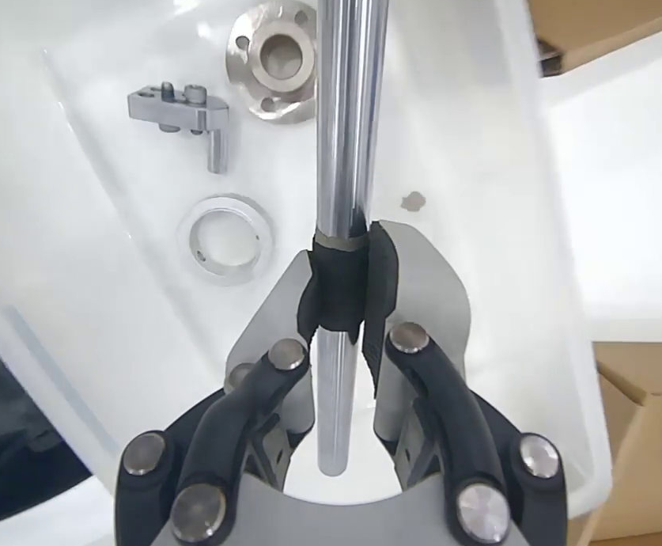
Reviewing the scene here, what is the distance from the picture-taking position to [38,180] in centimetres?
20.7

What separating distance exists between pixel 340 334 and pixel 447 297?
4.3cm

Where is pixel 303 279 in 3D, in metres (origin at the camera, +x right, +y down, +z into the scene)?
(-0.008, 0.002, 0.110)

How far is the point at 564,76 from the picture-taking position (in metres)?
0.189

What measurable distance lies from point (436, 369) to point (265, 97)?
15.6cm

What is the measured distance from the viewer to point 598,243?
0.746 feet

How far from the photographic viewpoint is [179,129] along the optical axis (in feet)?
0.646

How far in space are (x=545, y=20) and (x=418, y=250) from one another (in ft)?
0.441

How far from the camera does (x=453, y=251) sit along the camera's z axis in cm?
22.9

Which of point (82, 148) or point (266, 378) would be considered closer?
point (266, 378)

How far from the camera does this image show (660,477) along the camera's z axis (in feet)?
1.004

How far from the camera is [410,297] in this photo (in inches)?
3.72

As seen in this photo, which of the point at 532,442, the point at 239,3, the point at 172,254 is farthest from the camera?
the point at 172,254

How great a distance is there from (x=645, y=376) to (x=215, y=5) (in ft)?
1.059

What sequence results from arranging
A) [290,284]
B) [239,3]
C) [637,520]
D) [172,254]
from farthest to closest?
[637,520]
[172,254]
[239,3]
[290,284]

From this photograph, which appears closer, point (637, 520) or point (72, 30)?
point (72, 30)

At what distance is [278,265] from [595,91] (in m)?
0.213

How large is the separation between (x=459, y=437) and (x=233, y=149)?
0.184 m

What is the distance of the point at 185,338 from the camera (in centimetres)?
24.9

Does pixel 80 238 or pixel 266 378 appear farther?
pixel 80 238

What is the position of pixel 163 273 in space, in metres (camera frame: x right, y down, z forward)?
(-0.100, 0.000, 0.233)

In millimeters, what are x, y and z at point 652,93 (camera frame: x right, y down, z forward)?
(189, -104, 192)

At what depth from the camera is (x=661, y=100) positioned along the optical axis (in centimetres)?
19.3
